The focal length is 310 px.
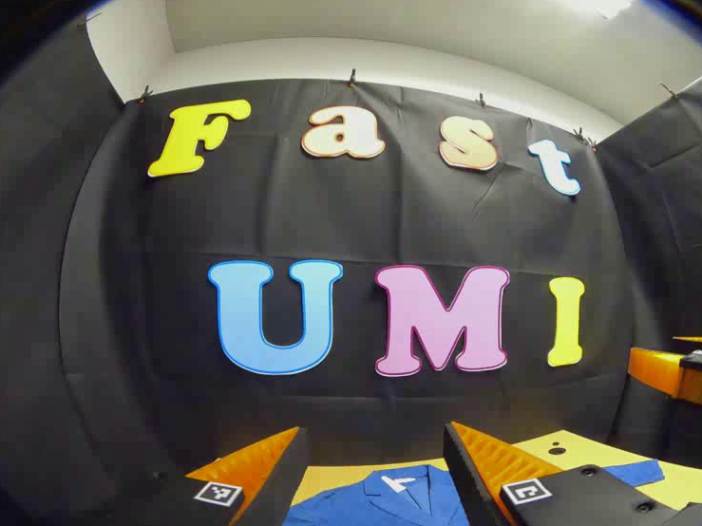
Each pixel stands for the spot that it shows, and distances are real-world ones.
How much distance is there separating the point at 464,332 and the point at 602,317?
0.541m

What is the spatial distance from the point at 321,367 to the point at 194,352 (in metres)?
0.337

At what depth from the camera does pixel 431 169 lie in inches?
30.44

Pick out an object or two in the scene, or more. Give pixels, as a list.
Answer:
- yellow table (676, 488)

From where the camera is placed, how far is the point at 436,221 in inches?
29.18

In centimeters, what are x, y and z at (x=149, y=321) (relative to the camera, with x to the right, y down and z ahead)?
(-56.1, 16.0, 69.1)

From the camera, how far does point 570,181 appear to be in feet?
2.599

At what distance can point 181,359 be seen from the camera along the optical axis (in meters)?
0.672

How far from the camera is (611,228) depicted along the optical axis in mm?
776

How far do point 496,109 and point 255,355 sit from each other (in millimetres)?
1124

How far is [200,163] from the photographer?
29.93 inches

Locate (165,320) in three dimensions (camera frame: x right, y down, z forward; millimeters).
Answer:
(-499, 155, 691)

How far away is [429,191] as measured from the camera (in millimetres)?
755

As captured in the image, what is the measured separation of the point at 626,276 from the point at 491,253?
0.596m

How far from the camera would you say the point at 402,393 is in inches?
26.37
